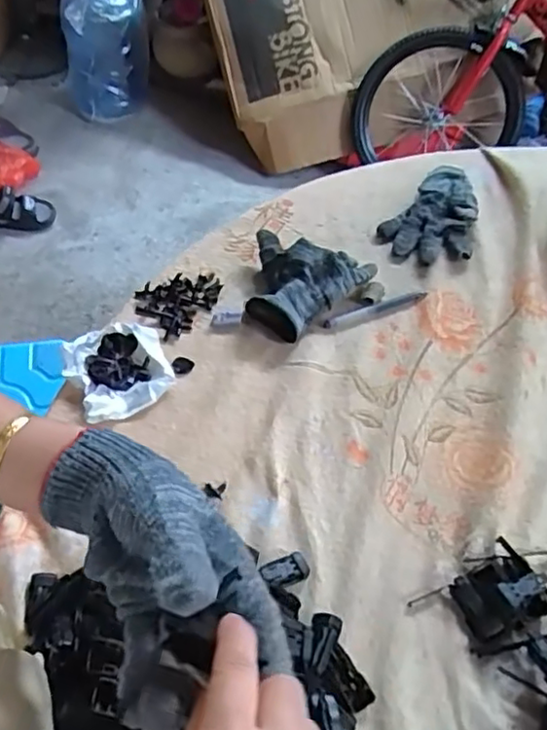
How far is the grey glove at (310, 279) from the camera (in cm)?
67.3
